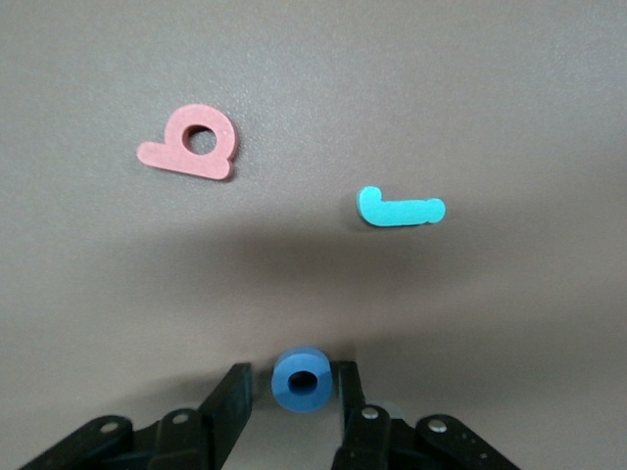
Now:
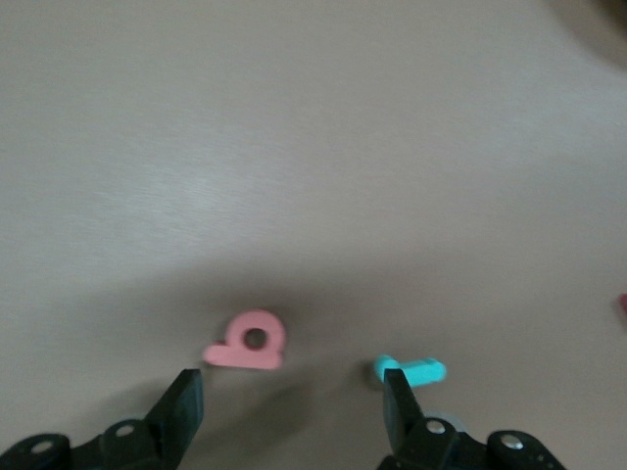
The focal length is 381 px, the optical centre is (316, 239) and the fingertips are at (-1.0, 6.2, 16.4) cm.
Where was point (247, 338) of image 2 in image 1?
[191, 138]
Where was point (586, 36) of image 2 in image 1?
out of view
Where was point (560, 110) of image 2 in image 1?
out of view
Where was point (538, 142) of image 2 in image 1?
out of view
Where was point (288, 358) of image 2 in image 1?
[242, 169]
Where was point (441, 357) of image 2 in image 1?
[445, 201]
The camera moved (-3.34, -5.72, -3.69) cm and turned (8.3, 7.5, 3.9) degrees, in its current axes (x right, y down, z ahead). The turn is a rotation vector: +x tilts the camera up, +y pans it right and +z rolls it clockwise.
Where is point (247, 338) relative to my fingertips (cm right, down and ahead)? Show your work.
Same point in image 1: (191, 138)
Lens distortion: small
Corrected for the turn = (191, 138) rotated by (-8.3, -7.5, -3.9) degrees = (132, 202)
Parallax in y = 202 - 338 = -136 px
Pixels from centre = 202 - 239 = -37 px
Depth = (focal length * move down - pixels from centre * move ahead) / parallax = (381 * (-5.72) - (-37) * (-3.69)) / (-136) = (-2179.32 - 136.53) / (-136) = -2315.85 / (-136) = 17.0 cm
Right of the camera = (x - centre x) * depth / focal length = (247 - 316) * 17.0 / 381 = -3.1 cm
Down from the camera = (y - centre y) * depth / focal length = (338 - 239) * 17.0 / 381 = 4.4 cm
From the fingertips = (right, down, depth) - fingertips = (-3.1, 4.4, 17.0) - (-1.0, 6.2, 16.4) = (-2.1, -1.8, 0.6) cm
Would closing now pinch that exact spot? maybe
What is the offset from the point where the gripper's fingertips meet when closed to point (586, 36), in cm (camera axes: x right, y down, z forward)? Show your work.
Same point in image 1: out of view, so can't triangulate
Depth ~ 21.5 cm
Right of the camera ~ 15.4 cm
Down from the camera ~ -11.6 cm
From the fingertips = (right, down, depth) - fingertips = (15.4, -11.6, 21.5) - (-1.0, 6.2, 16.4) = (16.4, -17.8, 5.1) cm
Would closing now pinch that exact spot? no
